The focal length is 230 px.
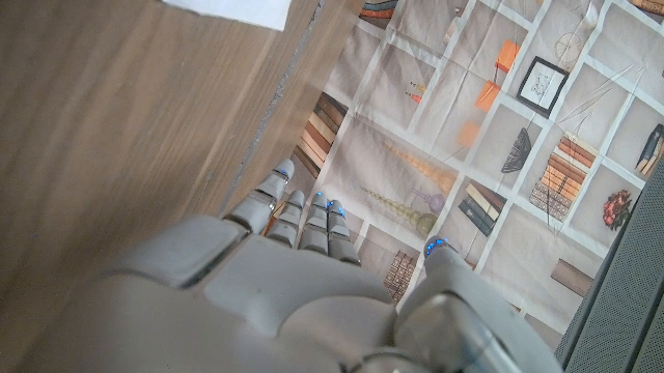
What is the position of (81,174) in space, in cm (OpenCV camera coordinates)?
(-12.6, -0.9, 11.5)

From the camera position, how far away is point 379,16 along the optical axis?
0.562 meters

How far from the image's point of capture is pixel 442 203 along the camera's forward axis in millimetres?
581

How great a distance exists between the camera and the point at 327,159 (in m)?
0.572

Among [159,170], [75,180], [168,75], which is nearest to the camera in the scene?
[75,180]

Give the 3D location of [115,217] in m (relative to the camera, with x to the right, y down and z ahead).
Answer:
(-0.139, 0.013, 0.147)

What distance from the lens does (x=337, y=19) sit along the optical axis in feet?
1.338

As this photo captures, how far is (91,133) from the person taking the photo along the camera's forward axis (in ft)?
0.364

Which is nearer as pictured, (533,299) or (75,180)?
(75,180)

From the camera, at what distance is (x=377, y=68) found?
0.568 meters

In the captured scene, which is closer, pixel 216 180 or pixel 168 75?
pixel 168 75

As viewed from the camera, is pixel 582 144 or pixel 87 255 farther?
pixel 582 144

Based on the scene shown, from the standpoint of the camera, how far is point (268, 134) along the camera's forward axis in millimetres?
339

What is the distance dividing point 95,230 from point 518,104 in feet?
2.514

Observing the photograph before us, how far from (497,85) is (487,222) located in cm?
31.2

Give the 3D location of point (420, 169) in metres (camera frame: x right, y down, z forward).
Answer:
(0.211, -0.058, 0.577)

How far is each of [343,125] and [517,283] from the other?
1.895 ft

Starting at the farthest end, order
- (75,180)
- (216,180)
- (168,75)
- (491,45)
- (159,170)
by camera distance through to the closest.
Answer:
1. (491,45)
2. (216,180)
3. (159,170)
4. (168,75)
5. (75,180)

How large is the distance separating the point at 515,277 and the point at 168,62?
769 mm

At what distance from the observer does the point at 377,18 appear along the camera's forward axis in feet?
1.846

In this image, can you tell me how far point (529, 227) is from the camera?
0.588 metres

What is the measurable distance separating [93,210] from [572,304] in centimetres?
91.8

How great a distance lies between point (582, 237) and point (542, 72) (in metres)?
0.400
